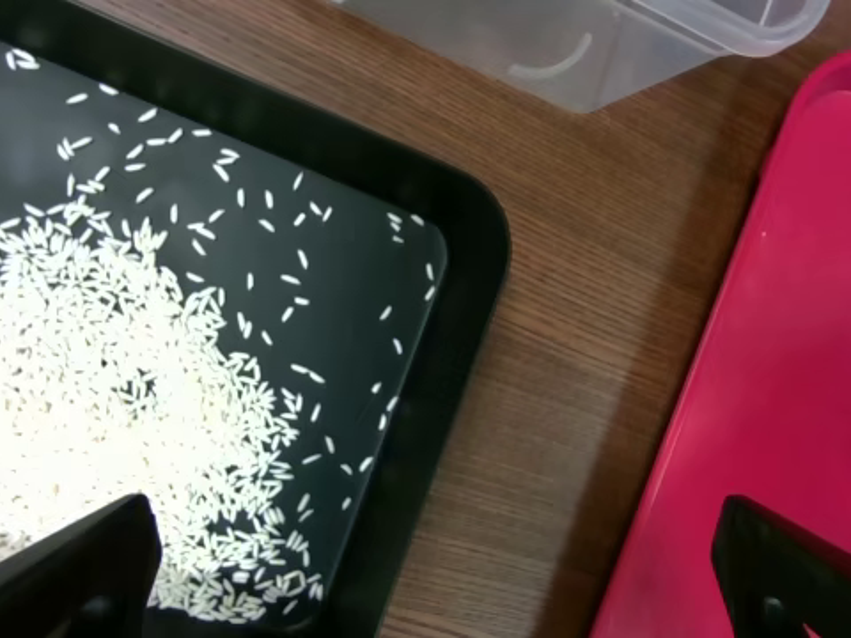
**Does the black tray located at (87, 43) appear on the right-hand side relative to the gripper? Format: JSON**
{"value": false}

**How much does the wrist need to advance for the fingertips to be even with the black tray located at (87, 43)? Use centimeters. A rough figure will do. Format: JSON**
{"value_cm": 12}

